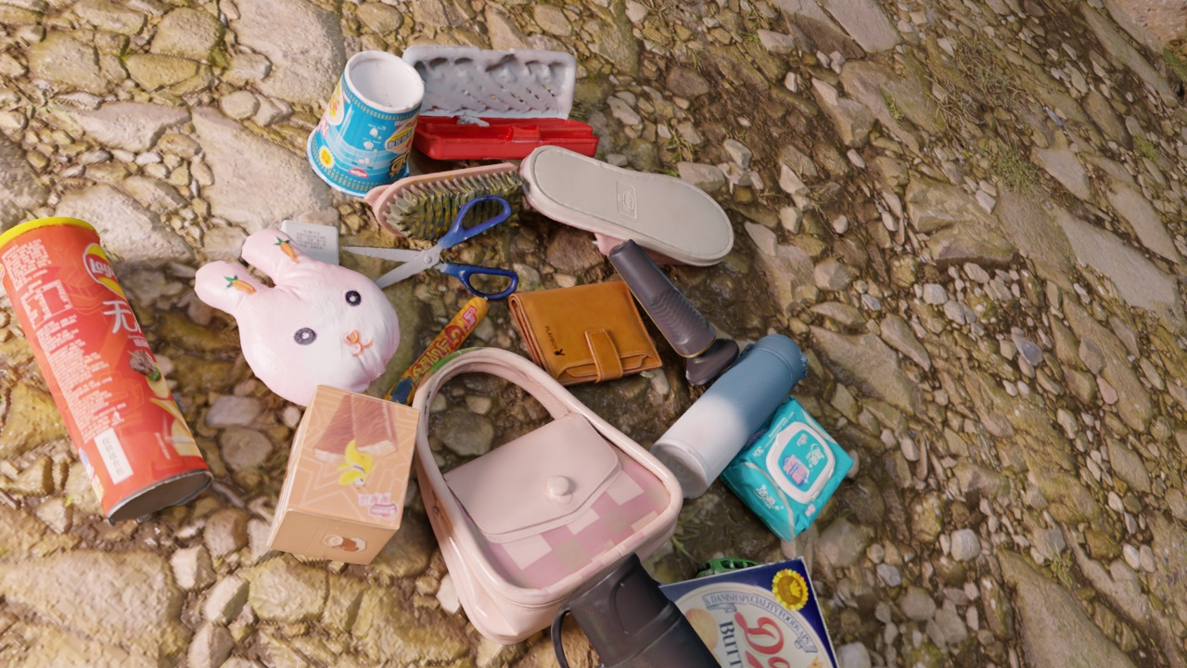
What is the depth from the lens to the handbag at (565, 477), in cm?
70.3
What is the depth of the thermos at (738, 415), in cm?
84.3
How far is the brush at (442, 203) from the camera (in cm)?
81.2
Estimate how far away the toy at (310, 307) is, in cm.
66.5
